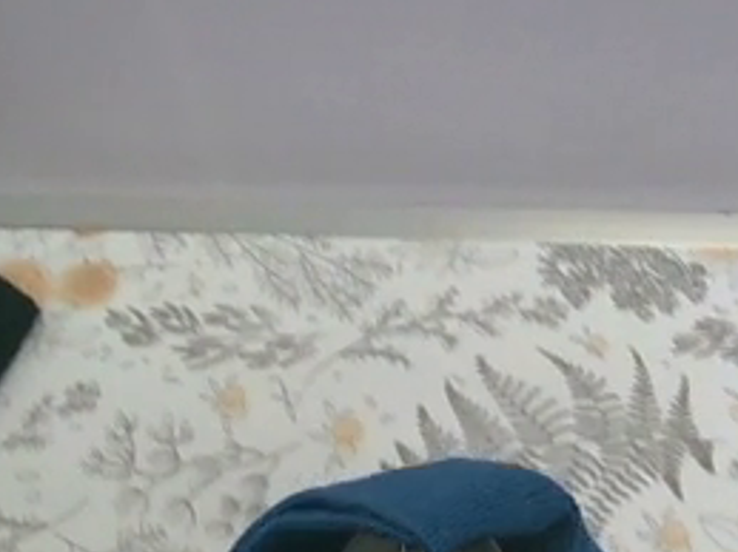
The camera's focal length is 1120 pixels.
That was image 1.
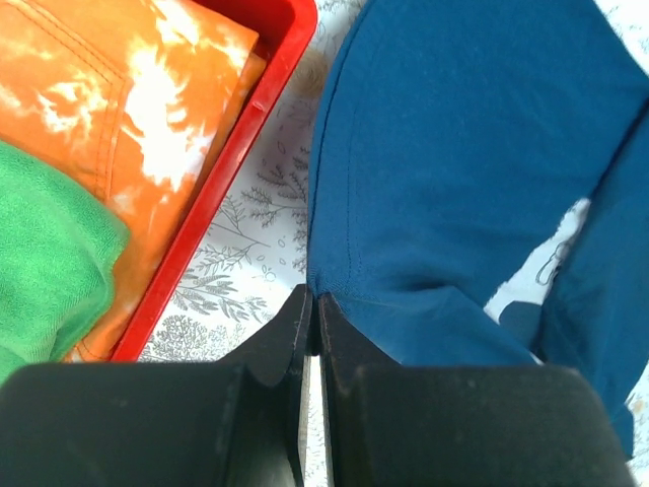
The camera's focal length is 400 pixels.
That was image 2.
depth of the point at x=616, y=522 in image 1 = 0.473m.
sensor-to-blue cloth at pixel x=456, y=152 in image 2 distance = 0.332m.
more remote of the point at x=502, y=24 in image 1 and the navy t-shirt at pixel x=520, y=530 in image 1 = The point at x=502, y=24 in image 1.
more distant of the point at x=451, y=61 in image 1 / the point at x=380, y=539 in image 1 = The point at x=451, y=61 in image 1.
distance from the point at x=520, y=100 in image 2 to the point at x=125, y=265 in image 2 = 0.343m.
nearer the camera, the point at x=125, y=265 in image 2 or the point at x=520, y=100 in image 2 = The point at x=125, y=265 in image 2.
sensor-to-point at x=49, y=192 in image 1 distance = 0.617m.
